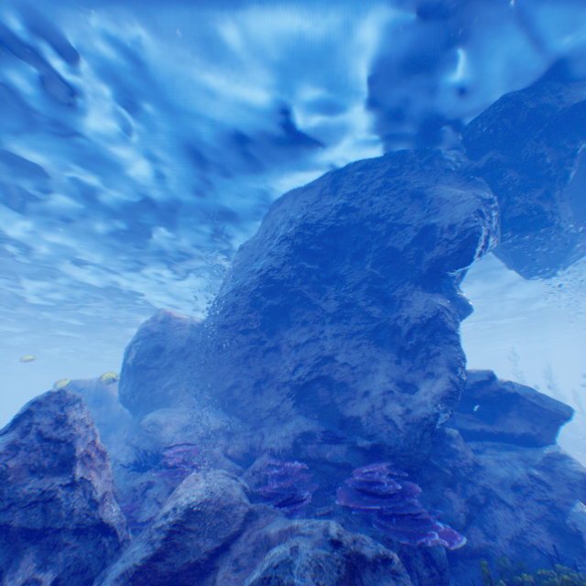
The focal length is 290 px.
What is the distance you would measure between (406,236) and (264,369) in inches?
257

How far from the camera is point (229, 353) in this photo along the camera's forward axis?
10.1 meters

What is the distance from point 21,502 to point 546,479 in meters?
11.0

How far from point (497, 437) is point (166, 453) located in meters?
9.63

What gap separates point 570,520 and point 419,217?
329 inches

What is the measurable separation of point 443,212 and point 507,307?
26.9 meters

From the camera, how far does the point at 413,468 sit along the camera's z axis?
692cm

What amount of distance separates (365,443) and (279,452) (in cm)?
230

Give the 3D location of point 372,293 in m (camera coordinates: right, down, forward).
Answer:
(2.71, 0.02, 10.04)

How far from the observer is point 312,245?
34.0 feet

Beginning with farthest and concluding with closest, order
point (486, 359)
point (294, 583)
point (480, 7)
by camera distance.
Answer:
point (486, 359) → point (480, 7) → point (294, 583)

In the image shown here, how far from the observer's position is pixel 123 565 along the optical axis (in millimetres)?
4484

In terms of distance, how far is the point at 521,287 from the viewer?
24.5 m

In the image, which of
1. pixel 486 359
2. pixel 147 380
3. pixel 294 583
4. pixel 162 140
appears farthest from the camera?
pixel 486 359

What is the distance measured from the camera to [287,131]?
9.37 m

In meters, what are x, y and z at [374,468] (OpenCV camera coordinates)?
(1.76, 3.80, 6.35)

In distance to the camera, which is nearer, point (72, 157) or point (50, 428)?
point (50, 428)

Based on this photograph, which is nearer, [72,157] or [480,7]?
[480,7]

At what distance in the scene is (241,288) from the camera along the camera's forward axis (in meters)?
10.3

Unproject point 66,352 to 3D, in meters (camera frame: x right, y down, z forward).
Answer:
(-27.89, 7.27, 36.06)

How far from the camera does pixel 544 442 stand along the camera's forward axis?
27.2ft

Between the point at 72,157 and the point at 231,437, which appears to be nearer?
the point at 231,437

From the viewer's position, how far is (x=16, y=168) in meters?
10.1
